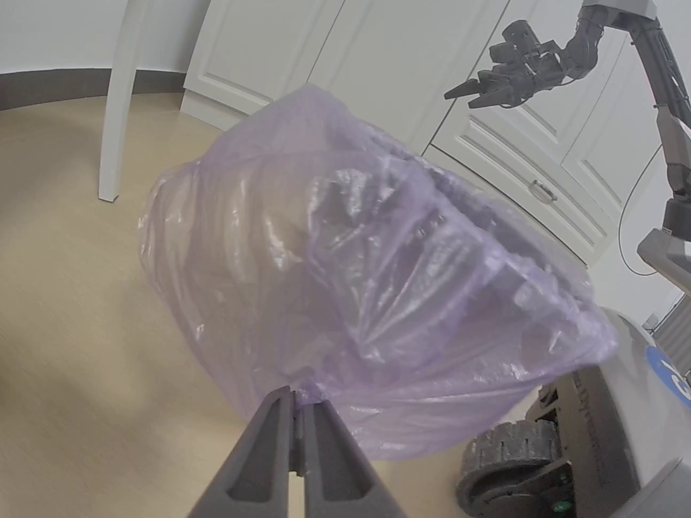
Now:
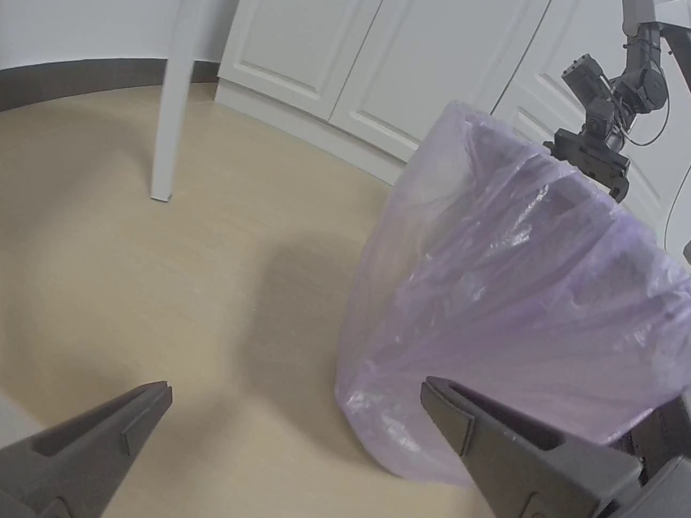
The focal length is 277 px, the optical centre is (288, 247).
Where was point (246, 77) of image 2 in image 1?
[209, 88]
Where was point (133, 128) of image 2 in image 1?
[94, 135]
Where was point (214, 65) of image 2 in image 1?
[181, 75]
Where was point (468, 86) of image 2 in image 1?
[420, 95]
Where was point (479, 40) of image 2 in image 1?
[431, 51]
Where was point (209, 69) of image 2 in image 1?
[177, 80]
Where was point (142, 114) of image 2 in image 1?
[105, 122]
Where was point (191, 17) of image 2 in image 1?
[131, 36]
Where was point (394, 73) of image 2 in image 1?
[347, 83]
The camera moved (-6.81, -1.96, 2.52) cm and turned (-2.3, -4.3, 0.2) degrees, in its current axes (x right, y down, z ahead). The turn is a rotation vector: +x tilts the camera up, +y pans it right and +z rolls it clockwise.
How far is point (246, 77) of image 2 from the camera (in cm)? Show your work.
In image 1: (209, 88)
Lens distortion: too large to triangulate
Estimated depth ~ 77.9 cm
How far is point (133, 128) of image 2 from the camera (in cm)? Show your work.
In image 1: (94, 135)
Lens distortion: too large to triangulate
Estimated depth ~ 51.4 cm
